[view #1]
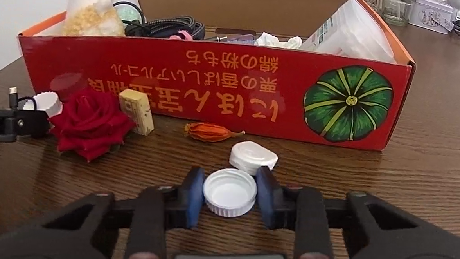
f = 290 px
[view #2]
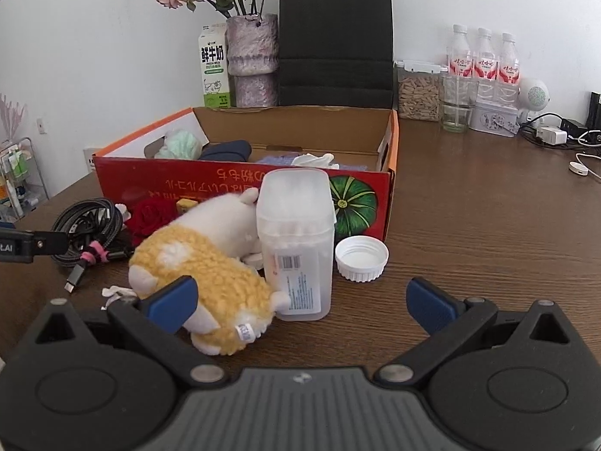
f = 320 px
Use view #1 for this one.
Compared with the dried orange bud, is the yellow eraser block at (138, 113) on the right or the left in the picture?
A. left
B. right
A
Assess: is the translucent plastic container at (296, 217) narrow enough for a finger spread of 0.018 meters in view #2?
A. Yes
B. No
B
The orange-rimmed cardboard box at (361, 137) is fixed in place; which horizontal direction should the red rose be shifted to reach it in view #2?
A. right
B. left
A
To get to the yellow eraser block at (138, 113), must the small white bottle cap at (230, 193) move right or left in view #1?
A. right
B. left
B
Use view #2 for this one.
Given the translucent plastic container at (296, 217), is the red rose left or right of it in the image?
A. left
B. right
A
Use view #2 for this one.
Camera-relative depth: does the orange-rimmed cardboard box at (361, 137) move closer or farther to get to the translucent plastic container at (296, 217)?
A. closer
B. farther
A
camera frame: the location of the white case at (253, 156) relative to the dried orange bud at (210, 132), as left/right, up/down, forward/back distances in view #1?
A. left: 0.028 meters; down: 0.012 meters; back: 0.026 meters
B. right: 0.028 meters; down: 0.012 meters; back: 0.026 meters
B
